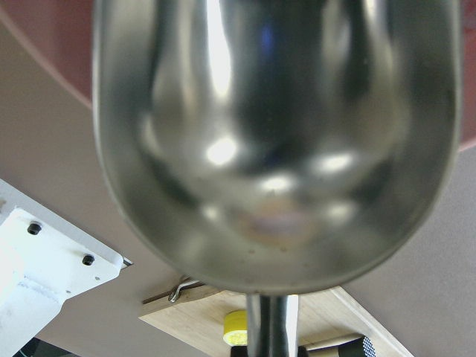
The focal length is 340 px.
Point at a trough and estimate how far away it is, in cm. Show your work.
Location: (274, 133)
Edges: (105, 178), (445, 178)
Size in the image = 445 − 105 = 340 px
Physical size ≈ 11.6 cm
Depth = focal length × physical size / size in the image = 340 × 11.6 / 340 = 11.6 cm
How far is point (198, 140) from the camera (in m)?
0.12
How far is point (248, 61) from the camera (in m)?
0.12
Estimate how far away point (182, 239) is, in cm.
11.0
